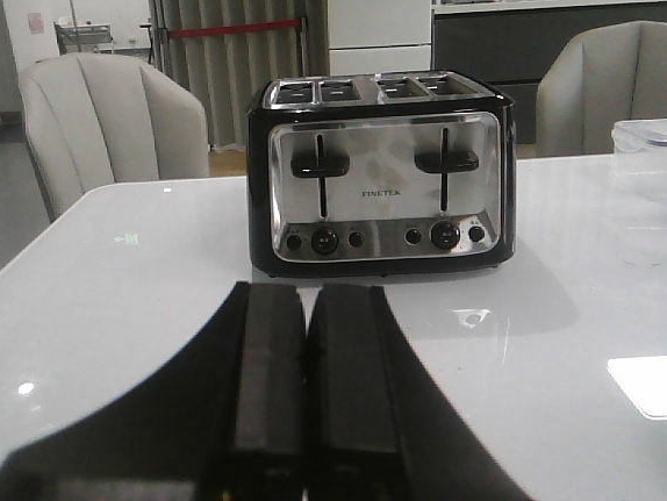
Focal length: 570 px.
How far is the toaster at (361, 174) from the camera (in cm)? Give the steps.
Real size ~ 24.8 cm
Opposite edges: (247, 180), (514, 168)
Size in the image = sqrt((514 - 247)**2 + (180 - 168)**2) = 267 px
Depth = focal length * real size / size in the image = 570 * 24.8 / 267 = 52.9 cm
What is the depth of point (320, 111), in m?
0.513
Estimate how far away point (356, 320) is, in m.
0.103
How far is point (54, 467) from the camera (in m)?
0.061
